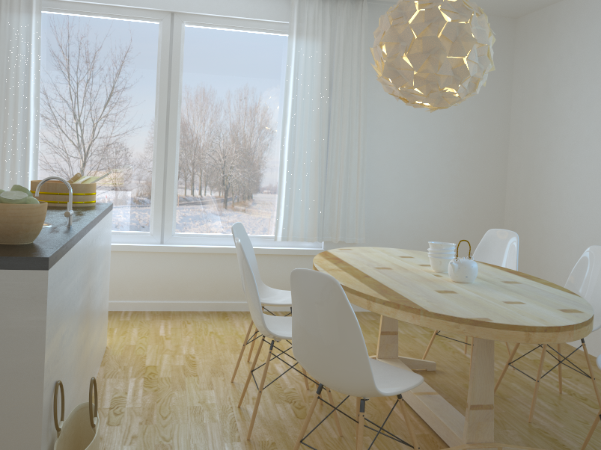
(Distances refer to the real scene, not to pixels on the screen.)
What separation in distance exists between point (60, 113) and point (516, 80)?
3.95 m

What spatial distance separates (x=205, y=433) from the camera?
10.4ft

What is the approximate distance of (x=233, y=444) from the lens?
3.05 meters

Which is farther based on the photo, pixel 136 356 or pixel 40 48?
pixel 40 48

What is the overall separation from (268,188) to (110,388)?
2.47m

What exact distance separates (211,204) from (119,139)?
92 cm

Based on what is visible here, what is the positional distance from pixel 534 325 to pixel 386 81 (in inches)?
58.5

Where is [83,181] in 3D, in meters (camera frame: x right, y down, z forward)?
(-1.36, -0.28, 4.19)

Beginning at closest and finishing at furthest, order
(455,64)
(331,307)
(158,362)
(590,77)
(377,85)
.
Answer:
(331,307) → (455,64) → (158,362) → (590,77) → (377,85)

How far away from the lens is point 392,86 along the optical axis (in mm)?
3367

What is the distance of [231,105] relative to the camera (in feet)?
18.3

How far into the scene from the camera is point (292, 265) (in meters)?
5.72

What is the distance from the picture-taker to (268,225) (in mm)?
5743

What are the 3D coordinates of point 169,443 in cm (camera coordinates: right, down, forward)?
(-58, 97, 303)

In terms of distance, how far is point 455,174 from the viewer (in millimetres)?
5933

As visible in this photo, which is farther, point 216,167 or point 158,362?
point 216,167

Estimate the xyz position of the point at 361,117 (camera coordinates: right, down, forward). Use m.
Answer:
(0.52, -0.92, 5.63)

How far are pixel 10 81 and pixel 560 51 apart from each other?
432 cm

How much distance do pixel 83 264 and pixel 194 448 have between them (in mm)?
946

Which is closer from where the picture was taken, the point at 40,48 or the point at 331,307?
the point at 331,307

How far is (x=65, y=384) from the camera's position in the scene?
8.44 ft

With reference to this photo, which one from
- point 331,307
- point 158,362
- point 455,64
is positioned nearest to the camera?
point 331,307

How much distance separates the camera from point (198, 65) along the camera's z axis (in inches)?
216
